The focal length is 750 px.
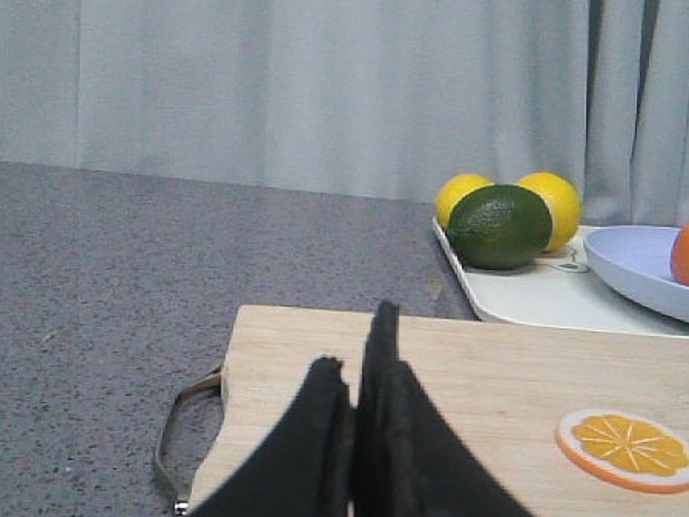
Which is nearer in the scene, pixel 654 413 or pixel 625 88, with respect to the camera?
pixel 654 413

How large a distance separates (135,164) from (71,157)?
6.1 cm

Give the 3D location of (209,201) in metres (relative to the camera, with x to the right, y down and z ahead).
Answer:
(-0.125, -0.053, 0.703)

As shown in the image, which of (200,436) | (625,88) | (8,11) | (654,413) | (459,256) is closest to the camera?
(200,436)

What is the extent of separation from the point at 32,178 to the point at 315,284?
34.8cm

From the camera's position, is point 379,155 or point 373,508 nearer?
point 373,508

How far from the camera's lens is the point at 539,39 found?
744 mm

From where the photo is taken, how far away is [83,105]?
733 millimetres

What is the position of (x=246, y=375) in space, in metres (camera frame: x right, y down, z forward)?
(-0.044, 0.052, 0.340)

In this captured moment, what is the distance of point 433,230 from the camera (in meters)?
0.682

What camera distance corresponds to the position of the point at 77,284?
468 mm

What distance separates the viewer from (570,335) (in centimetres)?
42.8

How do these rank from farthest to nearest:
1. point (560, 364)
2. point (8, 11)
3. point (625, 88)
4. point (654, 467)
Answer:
point (625, 88) > point (8, 11) > point (560, 364) > point (654, 467)

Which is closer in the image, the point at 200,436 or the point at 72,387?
the point at 200,436

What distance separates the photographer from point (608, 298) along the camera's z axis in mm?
542

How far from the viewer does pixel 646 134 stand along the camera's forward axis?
786mm

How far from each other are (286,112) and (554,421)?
0.499m

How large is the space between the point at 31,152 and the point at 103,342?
0.424 meters

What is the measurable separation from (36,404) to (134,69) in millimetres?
469

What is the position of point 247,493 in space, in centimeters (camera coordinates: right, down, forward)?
(-1.0, 2.4, 7.9)

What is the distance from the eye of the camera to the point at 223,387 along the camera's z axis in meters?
0.335

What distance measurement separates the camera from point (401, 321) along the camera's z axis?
1.372ft

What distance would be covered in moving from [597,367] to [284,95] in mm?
460
